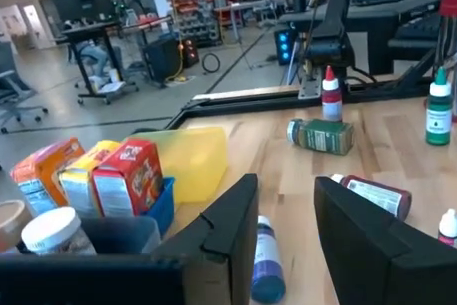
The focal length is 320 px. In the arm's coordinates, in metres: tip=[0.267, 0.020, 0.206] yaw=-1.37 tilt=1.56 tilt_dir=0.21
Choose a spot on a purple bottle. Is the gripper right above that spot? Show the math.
Purple bottle: at (266, 264)
Going straight down, the gripper lands: below the image
Error right in the image ≈ -0.028 m
Error up in the image ≈ 0.167 m
Image right, in the arm's axes = (cos(yaw), sin(yaw)) = (cos(-1.37), sin(-1.37)) = (0.199, -0.980)
Image up, in the arm's axes = (-sin(yaw), cos(yaw)) = (0.980, 0.199)
Move = error right × image right + error up × image up = -0.028 × (0.199, -0.980) + 0.167 × (0.980, 0.199) = (0.158, 0.061) m
Target = tip + move = (0.267, 0.020) + (0.158, 0.061) = (0.425, 0.081) m
Distance to move = √(0.158² + 0.061²) = 0.169 m
Lined up (within 0.02 m)? 0.169 ≥ 0.02, so no
